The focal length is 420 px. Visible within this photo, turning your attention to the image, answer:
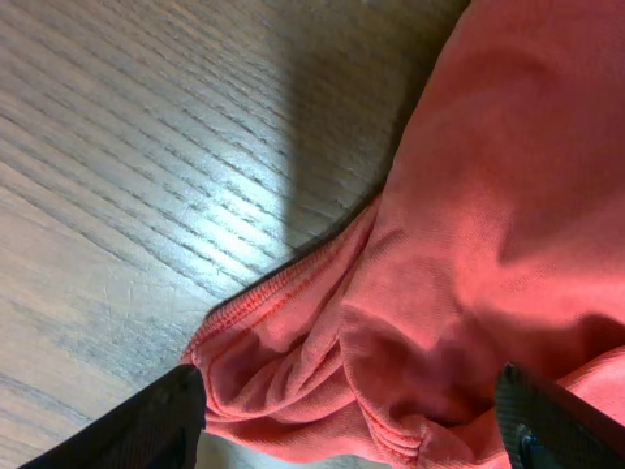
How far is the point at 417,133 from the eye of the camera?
0.377 ft

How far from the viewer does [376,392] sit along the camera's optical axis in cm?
13.2

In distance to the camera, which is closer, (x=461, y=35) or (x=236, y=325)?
(x=461, y=35)

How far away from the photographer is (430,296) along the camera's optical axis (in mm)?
124

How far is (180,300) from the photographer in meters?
0.153

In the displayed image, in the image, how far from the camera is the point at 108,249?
0.486 ft

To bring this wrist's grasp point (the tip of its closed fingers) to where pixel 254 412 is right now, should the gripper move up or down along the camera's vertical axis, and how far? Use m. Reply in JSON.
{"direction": "down", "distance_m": 0.026}

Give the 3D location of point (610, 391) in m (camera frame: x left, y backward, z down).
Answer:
(-0.095, -0.126, 0.050)

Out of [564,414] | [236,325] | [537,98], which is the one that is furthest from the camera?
[236,325]

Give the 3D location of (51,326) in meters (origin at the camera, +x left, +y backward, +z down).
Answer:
(0.095, -0.162, 0.034)

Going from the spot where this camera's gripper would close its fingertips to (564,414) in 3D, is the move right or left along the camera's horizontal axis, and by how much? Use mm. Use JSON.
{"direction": "right", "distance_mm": 34}

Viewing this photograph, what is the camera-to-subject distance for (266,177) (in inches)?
5.28

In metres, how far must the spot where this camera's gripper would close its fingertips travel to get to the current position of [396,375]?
0.044

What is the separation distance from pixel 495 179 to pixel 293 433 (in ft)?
0.361

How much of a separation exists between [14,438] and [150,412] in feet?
0.502

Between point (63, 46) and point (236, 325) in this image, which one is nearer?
point (63, 46)

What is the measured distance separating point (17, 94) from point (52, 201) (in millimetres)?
33

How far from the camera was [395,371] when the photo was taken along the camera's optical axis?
0.133 m

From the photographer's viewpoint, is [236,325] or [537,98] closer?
[537,98]

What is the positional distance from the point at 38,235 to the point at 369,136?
0.375 feet

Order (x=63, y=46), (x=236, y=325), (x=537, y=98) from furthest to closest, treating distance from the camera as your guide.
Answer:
(x=236, y=325)
(x=63, y=46)
(x=537, y=98)

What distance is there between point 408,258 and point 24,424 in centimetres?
17.1

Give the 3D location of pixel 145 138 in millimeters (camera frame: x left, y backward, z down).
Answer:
(50, -133, -29)

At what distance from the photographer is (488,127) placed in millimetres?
107

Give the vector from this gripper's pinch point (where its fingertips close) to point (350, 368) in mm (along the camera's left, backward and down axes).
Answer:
(-4, -37, 8)

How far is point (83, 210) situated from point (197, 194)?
0.038 m

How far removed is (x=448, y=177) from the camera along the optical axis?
0.366 feet
